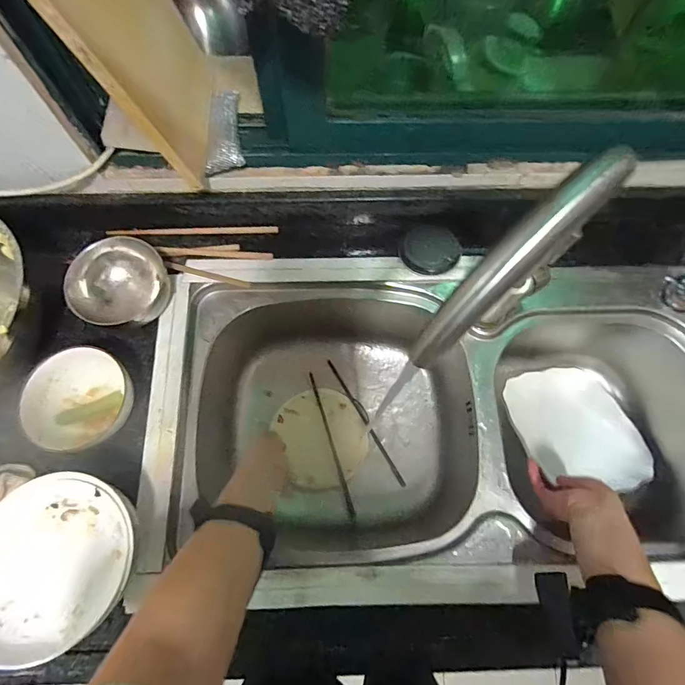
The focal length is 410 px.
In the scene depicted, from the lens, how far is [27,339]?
0.512 meters

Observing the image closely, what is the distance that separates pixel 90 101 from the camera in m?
0.481

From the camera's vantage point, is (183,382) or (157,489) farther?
(183,382)

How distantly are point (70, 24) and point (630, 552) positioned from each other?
2.184ft

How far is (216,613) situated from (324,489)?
361 millimetres

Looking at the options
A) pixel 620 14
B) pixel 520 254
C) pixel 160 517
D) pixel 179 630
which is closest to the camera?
pixel 520 254

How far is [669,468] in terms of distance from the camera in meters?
0.584

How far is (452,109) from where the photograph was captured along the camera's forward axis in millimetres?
480

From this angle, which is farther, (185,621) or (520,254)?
(185,621)

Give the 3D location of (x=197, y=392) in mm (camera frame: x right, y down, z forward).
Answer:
(-187, 64, 529)

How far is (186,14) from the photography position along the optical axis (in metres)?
0.651

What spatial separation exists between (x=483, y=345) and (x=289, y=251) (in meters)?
0.297

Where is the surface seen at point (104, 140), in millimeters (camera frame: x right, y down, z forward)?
(-281, -239, 488)

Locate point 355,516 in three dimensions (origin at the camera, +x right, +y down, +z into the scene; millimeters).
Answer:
(21, 267, 633)

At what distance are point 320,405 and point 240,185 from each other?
0.356 metres

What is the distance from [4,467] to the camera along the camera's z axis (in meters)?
0.462

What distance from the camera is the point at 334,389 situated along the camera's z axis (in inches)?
27.23

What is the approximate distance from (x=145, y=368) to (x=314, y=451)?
28.5 cm

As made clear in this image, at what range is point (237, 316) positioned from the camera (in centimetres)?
56.0

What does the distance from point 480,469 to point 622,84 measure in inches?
20.52

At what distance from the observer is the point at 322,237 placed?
559 mm

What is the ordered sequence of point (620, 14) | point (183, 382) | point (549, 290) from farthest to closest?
point (620, 14)
point (549, 290)
point (183, 382)

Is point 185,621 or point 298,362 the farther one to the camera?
point 298,362
